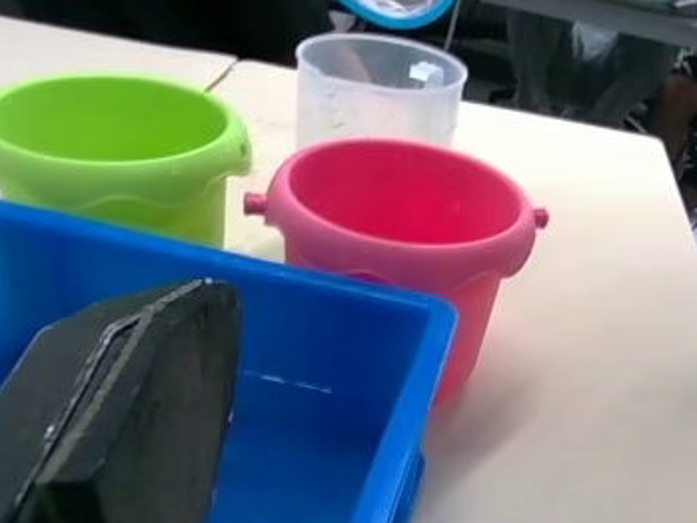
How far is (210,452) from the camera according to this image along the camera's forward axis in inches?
3.42

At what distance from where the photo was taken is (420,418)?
223mm

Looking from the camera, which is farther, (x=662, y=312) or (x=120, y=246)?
(x=662, y=312)

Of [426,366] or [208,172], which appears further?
[208,172]

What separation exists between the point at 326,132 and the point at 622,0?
85.7 centimetres

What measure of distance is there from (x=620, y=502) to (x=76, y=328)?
0.272 m

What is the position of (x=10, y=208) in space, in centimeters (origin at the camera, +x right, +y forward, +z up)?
(-12.3, 31.0, 1.8)

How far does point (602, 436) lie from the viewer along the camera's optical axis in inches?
12.96

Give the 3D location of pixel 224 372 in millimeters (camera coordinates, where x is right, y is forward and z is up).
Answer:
(-14, 94, -13)

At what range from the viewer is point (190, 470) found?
80 mm

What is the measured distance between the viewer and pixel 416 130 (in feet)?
1.315

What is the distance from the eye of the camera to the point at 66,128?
1.283 ft

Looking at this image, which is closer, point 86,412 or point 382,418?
point 86,412

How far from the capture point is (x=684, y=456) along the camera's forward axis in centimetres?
32.2

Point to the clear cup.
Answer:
(378, 88)

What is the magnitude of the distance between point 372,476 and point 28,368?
0.144 m

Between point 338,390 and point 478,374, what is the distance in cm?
9.2

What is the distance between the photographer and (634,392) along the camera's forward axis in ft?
1.174
